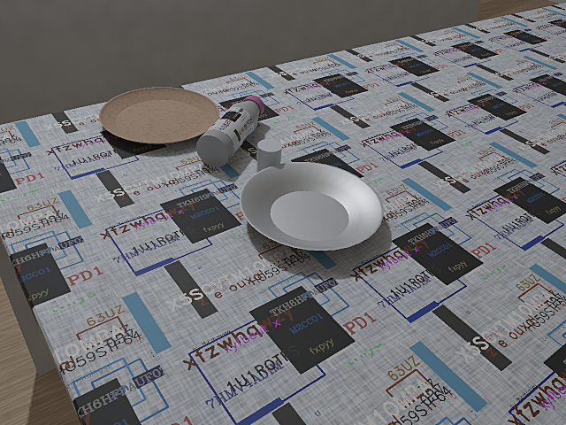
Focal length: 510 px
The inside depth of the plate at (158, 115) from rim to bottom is 11 millimeters.
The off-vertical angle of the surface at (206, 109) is 61 deg.
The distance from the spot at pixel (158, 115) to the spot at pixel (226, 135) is 149 millimeters.
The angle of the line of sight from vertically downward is 52 deg.
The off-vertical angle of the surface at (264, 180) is 58 deg.
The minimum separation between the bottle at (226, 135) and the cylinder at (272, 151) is 28 millimeters.
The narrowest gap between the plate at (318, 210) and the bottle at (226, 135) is 47 millimeters.
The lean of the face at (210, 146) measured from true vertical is 0 deg.
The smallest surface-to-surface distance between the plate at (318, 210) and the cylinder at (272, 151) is 6 millimeters.
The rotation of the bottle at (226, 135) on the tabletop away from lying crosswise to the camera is 71 deg.
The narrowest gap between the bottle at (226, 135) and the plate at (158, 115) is 10 millimeters.
